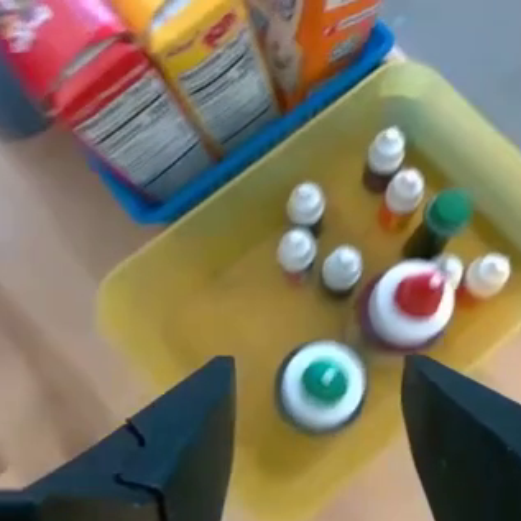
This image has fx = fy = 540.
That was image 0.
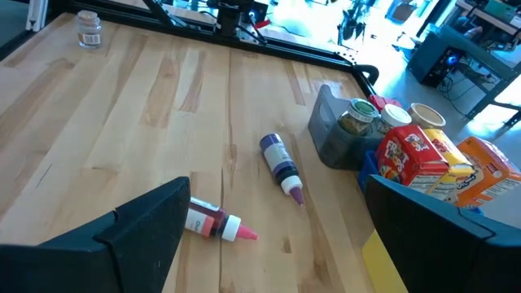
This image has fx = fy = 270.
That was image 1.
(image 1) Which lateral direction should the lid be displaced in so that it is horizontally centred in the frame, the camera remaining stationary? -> Left
